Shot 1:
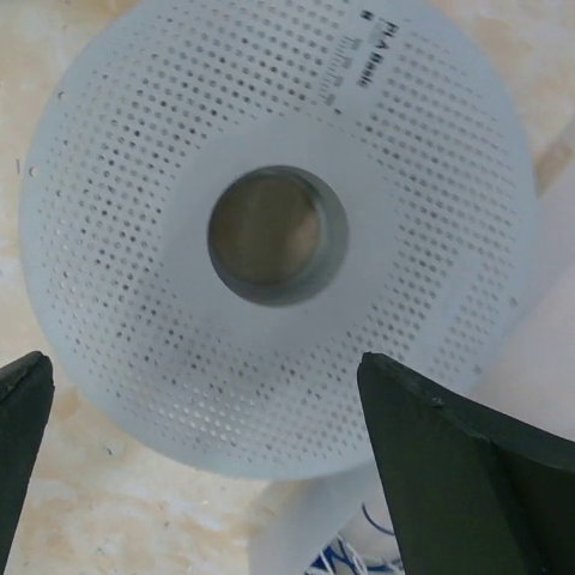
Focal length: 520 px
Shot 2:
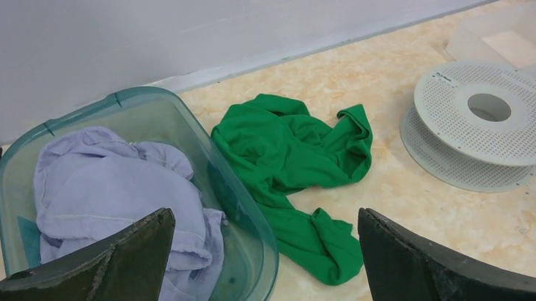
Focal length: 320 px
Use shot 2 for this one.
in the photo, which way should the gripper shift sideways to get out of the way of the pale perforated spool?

left

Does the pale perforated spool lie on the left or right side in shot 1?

left

